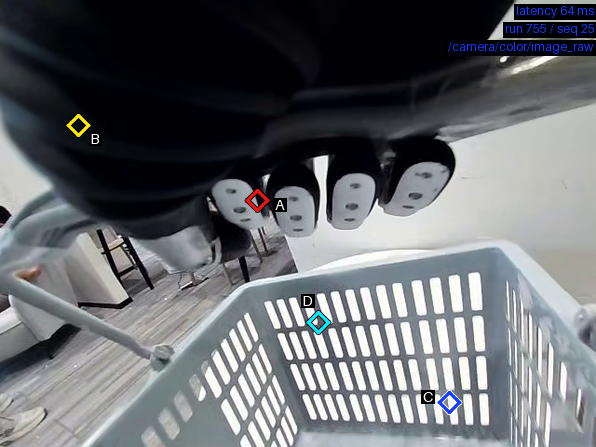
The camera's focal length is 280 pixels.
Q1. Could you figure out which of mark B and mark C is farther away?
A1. Seen from the camera, of mark B and mark C the further one is mark C.

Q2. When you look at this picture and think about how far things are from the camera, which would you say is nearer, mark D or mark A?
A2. When mark D and mark A are compared by distance to the camera, the closer is mark A.

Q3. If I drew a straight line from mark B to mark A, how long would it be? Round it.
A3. The real-world distance between mark B and mark A is approximately 4cm.

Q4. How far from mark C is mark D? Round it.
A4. Mark D and mark C sit about 14cm from each other.

